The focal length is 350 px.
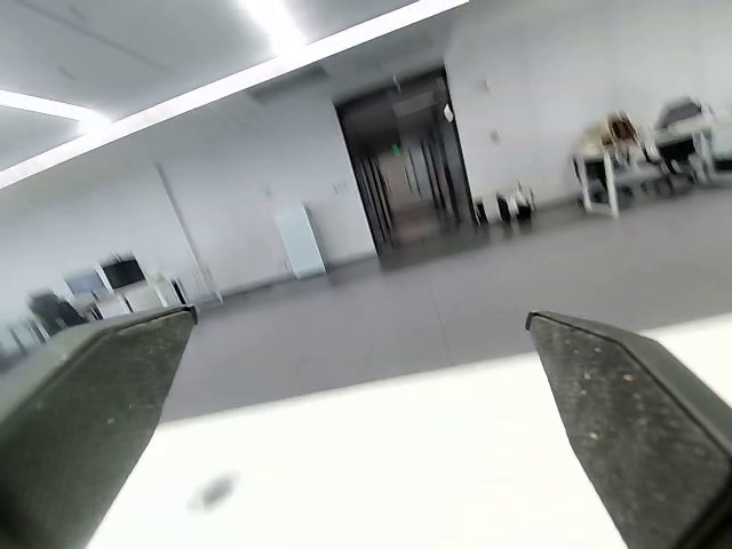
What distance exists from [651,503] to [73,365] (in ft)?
0.323

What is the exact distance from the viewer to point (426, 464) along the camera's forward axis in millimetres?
335

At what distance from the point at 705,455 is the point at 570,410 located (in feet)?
0.100

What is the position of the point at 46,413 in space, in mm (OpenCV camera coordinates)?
(-48, 18, 52)

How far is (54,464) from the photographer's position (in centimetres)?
5.3

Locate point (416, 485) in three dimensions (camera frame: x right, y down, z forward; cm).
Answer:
(4.7, 17.4, 31.5)

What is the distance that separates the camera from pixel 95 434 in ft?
0.199

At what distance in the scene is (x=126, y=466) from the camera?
6.9cm

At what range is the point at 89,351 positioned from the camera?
6.0 cm

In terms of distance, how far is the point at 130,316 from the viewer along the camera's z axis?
7.6 cm

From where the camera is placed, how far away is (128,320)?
0.071 meters

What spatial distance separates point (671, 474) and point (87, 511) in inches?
3.76

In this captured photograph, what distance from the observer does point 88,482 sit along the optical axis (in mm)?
59

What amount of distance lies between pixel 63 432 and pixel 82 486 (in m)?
0.011

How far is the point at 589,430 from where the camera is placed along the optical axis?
0.072 meters

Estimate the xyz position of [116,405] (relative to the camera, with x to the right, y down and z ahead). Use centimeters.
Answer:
(-4.7, 2.1, 6.6)

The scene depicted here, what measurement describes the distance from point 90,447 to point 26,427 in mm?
13
